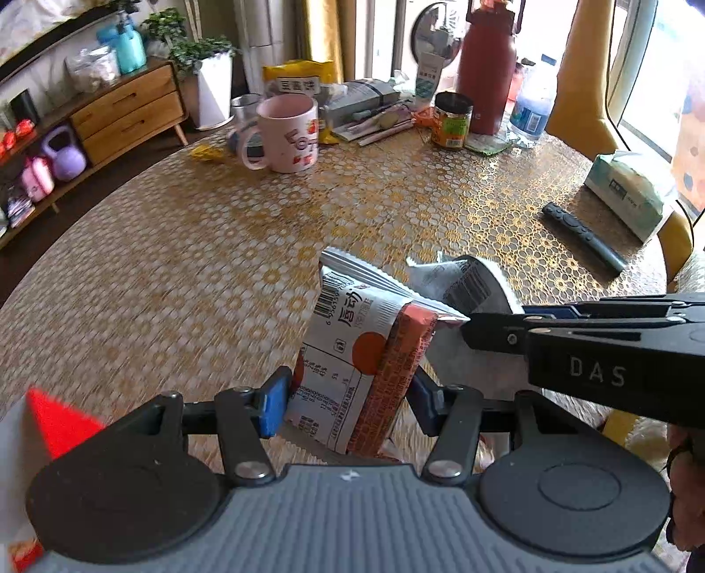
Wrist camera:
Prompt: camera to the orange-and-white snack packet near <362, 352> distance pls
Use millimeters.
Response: 132 millimeters.

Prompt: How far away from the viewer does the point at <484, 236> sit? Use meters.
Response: 0.389 meters.

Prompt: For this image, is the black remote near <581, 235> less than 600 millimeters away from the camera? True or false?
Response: True.

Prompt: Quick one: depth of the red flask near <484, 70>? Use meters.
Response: 0.440 meters.

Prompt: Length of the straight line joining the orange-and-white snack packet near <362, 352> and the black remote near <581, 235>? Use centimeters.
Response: 41.6 centimeters.

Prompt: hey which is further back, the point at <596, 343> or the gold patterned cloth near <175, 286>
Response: The gold patterned cloth near <175, 286>.

